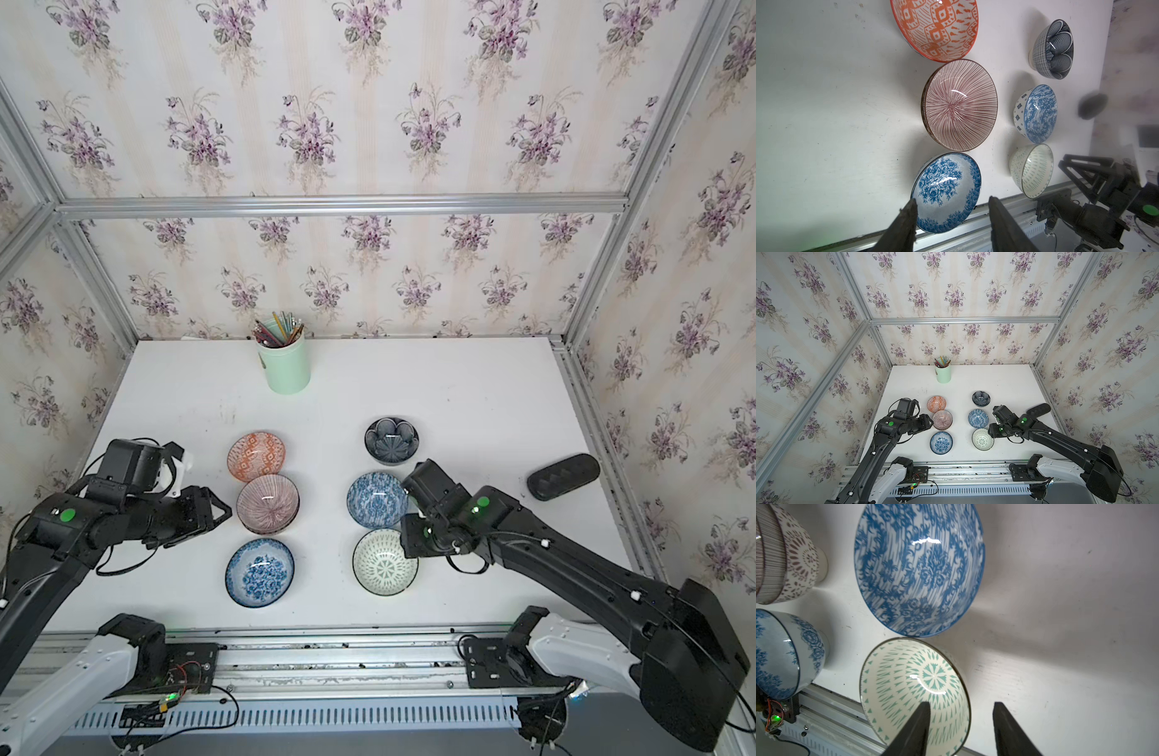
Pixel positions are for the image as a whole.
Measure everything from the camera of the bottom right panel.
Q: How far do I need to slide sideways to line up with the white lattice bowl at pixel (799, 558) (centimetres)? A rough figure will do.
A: left 17cm
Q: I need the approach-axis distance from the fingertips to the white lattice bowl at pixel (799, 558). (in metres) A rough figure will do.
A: about 0.10m
